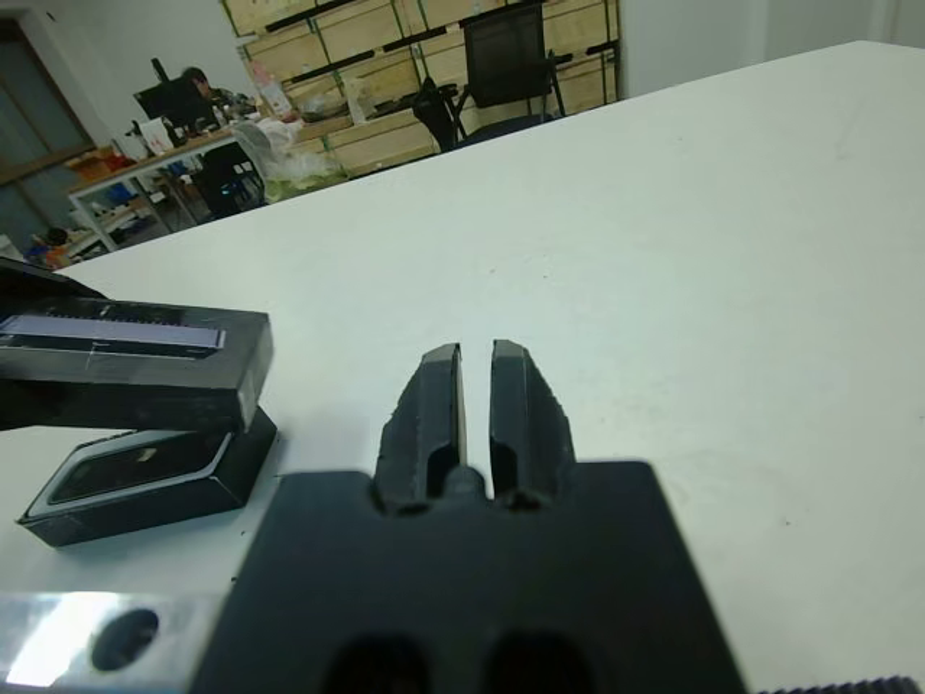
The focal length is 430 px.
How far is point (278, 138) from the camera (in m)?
2.472
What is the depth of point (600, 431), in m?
0.173
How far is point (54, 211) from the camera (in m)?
3.942
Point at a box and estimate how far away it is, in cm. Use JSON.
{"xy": [110, 499], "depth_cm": 18.4}
